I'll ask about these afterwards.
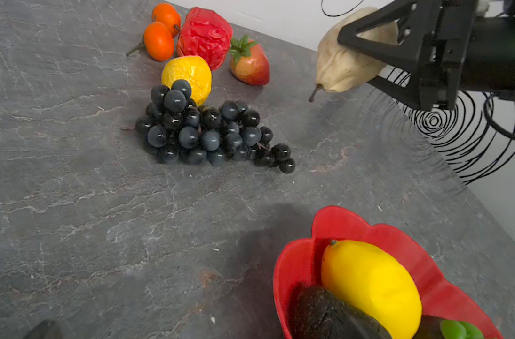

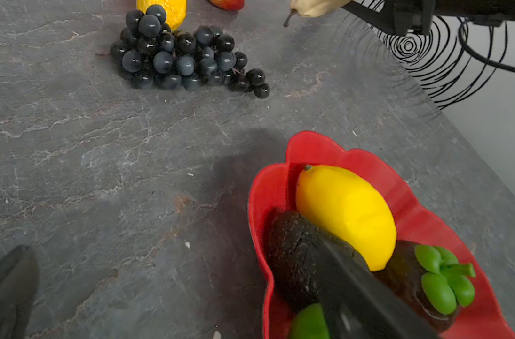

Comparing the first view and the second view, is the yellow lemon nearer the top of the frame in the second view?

yes

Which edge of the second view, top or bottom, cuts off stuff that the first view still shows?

top

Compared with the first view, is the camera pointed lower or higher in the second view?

lower

